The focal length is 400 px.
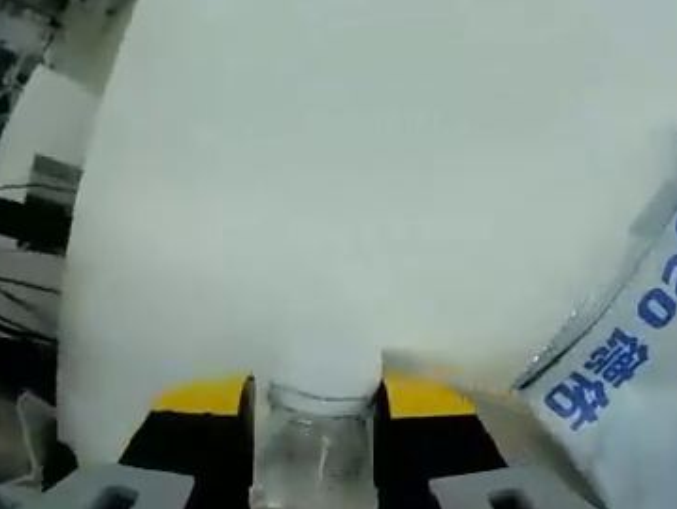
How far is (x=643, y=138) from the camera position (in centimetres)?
9.1

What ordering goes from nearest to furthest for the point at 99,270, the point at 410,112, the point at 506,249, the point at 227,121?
the point at 506,249, the point at 410,112, the point at 227,121, the point at 99,270

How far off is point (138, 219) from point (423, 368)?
0.227m

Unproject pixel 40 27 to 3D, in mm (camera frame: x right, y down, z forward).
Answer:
(-3579, -2623, 3188)

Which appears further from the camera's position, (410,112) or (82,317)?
(82,317)

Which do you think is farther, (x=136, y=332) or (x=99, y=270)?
(x=99, y=270)

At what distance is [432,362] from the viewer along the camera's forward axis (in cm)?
12.5

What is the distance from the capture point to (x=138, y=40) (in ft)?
1.161

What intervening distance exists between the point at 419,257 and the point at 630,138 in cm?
8.1

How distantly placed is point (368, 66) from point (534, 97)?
74 millimetres

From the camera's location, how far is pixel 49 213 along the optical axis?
43.6 cm

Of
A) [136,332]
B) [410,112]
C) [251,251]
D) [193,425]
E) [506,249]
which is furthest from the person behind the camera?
[136,332]

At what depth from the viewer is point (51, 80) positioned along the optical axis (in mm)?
1273

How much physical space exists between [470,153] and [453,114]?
0.056 ft

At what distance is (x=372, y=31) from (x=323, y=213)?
86 mm

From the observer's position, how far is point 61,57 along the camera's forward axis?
3389 millimetres

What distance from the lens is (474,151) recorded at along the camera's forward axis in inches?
4.95

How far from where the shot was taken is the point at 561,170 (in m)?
0.107

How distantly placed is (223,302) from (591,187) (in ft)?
0.541

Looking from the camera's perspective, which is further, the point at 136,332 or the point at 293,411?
the point at 136,332

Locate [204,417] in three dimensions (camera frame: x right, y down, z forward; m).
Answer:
(-0.030, 0.040, 0.085)

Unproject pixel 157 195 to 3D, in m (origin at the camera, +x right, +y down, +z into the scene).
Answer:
(-0.123, -0.038, 0.249)

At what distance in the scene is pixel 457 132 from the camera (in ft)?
0.426
